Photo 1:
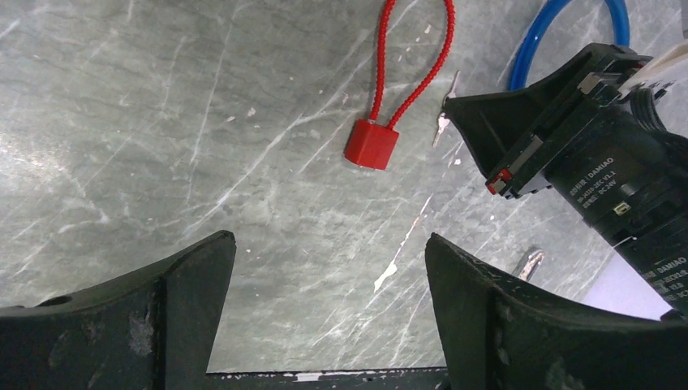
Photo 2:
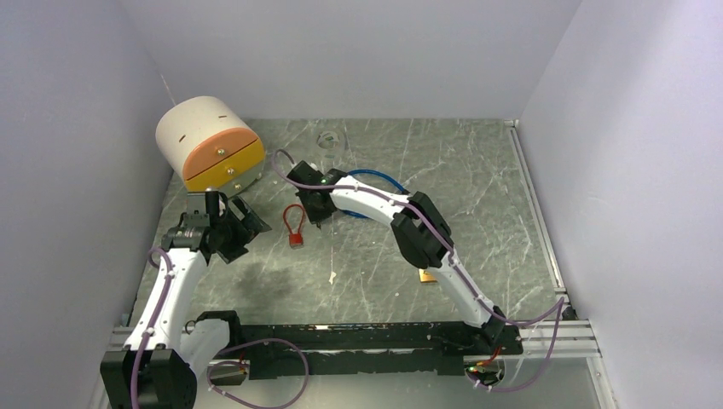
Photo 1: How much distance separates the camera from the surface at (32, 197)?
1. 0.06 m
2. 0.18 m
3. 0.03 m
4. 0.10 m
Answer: 2
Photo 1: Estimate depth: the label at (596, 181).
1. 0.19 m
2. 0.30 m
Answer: 1
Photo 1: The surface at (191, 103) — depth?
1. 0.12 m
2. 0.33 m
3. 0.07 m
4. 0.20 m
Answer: 4
